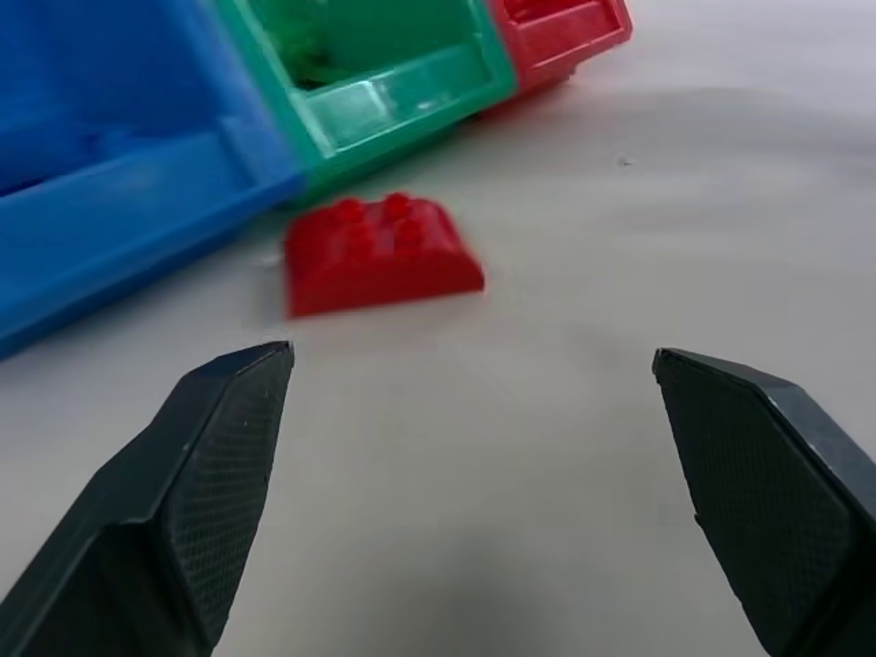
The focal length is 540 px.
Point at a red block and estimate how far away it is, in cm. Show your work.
Location: (381, 253)
Edge pixels: (285, 263), (460, 238)
Size in the image = sqrt((460 - 285)^2 + (263 - 238)^2) = 177 px
Physical size ≈ 5.9 cm
Depth = focal length * physical size / size in the image = 540 * 5.9 / 177 = 18.0 cm
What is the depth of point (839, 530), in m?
0.058
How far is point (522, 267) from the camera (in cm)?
19.1
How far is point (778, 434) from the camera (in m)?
0.067
